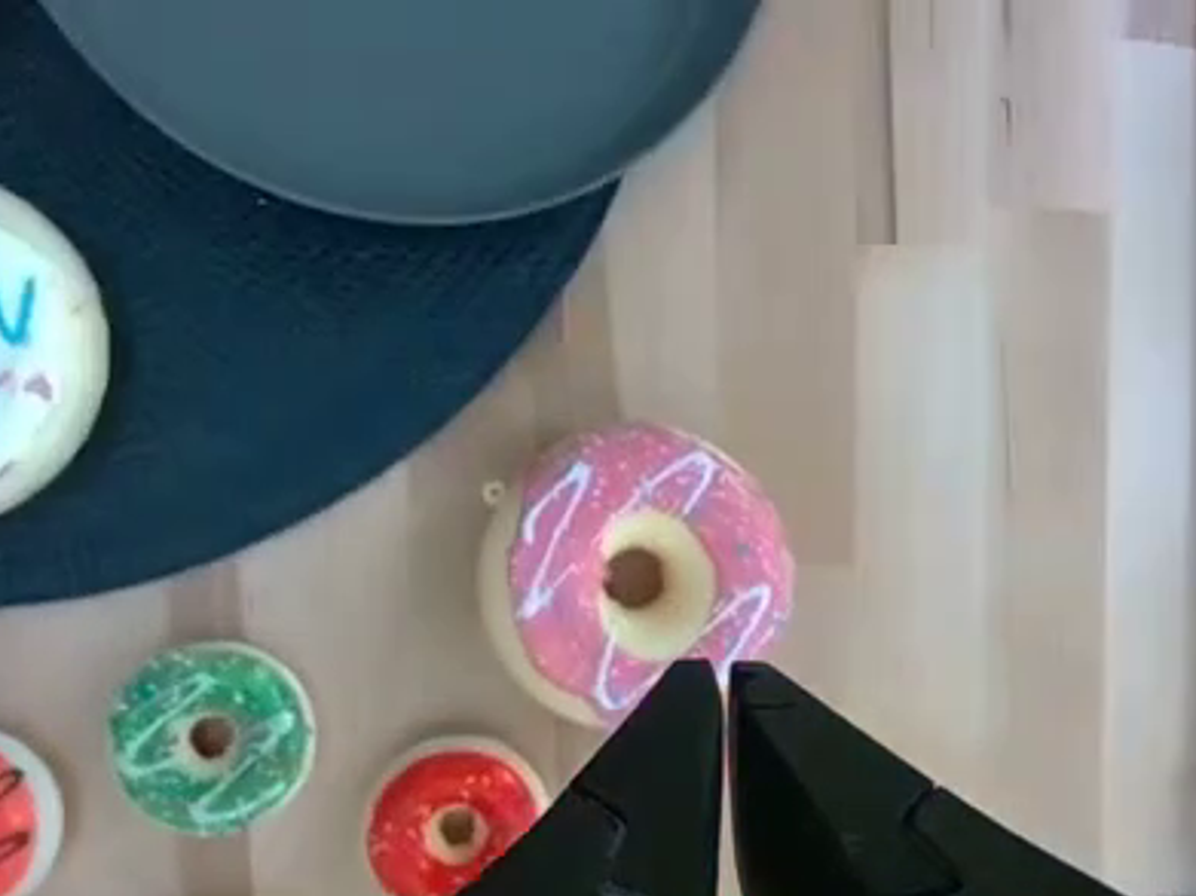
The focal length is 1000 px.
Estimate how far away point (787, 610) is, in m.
0.27
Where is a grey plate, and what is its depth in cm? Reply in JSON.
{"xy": [396, 108], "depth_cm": 26.0}
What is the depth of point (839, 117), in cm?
29.3
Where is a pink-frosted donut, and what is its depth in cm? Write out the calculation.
Pixel: (634, 548)
Opposite edges: (490, 630), (767, 499)
Apparent size = √((767 - 490)² + (630 - 499)²) = 306 px
Physical size ≈ 8.1 cm
Depth = focal length × physical size / apparent size = 1000 × 8.1 / 306 = 26.5 cm
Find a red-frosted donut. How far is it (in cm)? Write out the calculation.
Pixel: (457, 805)
Opposite edges: (379, 879), (508, 749)
Apparent size = √((508 - 379)² + (879 - 749)²) = 183 px
Physical size ≈ 4.7 cm
Depth = focal length × physical size / apparent size = 1000 × 4.7 / 183 = 25.7 cm
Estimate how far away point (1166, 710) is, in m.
0.33
